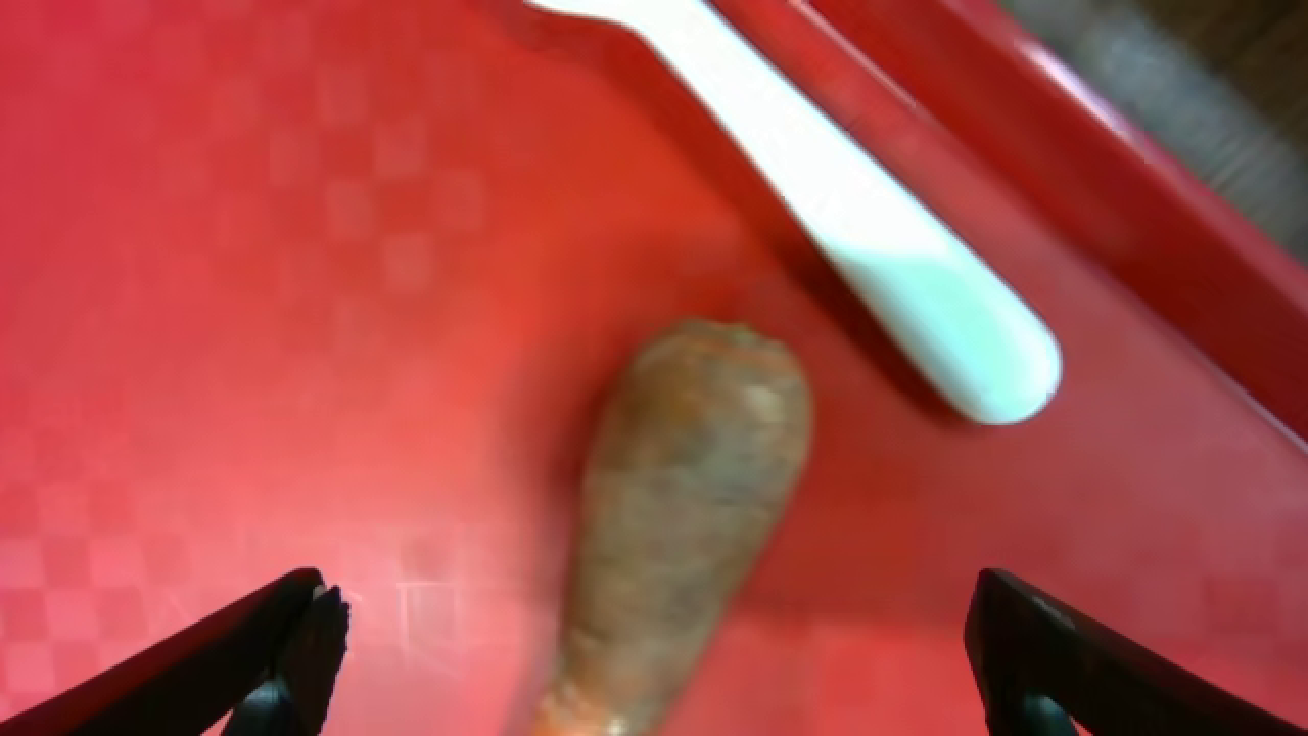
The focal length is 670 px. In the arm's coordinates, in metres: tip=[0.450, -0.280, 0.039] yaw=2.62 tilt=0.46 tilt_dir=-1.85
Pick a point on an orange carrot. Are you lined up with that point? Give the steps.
Orange carrot: at (685, 491)
Where the gripper would land: (652, 592)
Error right in the image: about 0.005 m
Error up in the image: about 0.017 m
Image right, in the arm's axes = (cos(yaw), sin(yaw)) = (cos(2.62), sin(2.62)) = (-0.867, 0.498)
Image up, in the arm's axes = (-sin(yaw), cos(yaw)) = (-0.498, -0.867)
Move = error right * image right + error up * image up = 0.005 * (-0.867, 0.498) + 0.017 * (-0.498, -0.867) = (-0.013, -0.012) m
Goal = tip + move = (0.450, -0.280) + (-0.013, -0.012) = (0.437, -0.292) m
Distance to move = sqrt((-0.013)^2 + (-0.012)^2) = 0.018 m
Lined up (within 0.02 m)? 0.018 < 0.02, so yes
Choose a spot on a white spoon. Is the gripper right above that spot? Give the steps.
White spoon: at (859, 236)
Where the gripper would land: (652, 592)
Error right in the image: about 0.034 m
Error up in the image: about 0.059 m
Image right, in the arm's axes = (cos(yaw), sin(yaw)) = (cos(2.62), sin(2.62)) = (-0.867, 0.498)
Image up, in the arm's axes = (-sin(yaw), cos(yaw)) = (-0.498, -0.867)
Move = error right * image right + error up * image up = 0.034 * (-0.867, 0.498) + 0.059 * (-0.498, -0.867) = (-0.059, -0.034) m
Goal = tip + move = (0.450, -0.280) + (-0.059, -0.034) = (0.391, -0.314) m
Distance to move = sqrt((-0.059)^2 + (-0.034)^2) = 0.068 m
Lined up (within 0.02 m)? 0.068 >= 0.02, so no
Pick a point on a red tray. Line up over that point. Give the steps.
Red tray: at (248, 307)
Where the gripper would land: (652, 592)
Error right in the image: about -0.092 m
Error up in the image: about 0.046 m
Image right, in the arm's axes = (cos(yaw), sin(yaw)) = (cos(2.62), sin(2.62)) = (-0.867, 0.498)
Image up, in the arm's axes = (-sin(yaw), cos(yaw)) = (-0.498, -0.867)
Move = error right * image right + error up * image up = -0.092 * (-0.867, 0.498) + 0.046 * (-0.498, -0.867) = (0.057, -0.086) m
Goal = tip + move = (0.450, -0.280) + (0.057, -0.086) = (0.507, -0.366) m
Distance to move = sqrt(0.057^2 + (-0.086)^2) = 0.103 m
Lined up before the move (within 0.02 m)? 0.103 >= 0.02, so no
